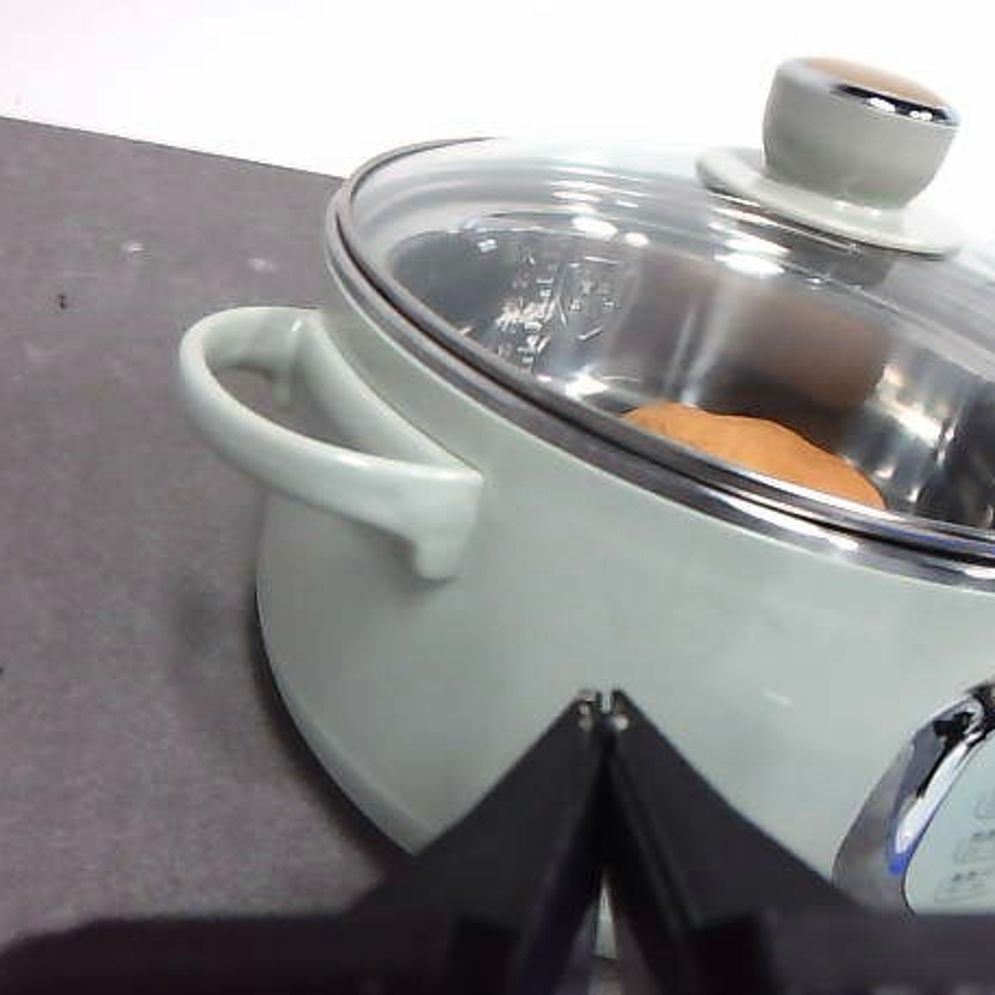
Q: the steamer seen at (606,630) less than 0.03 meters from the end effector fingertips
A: Nope
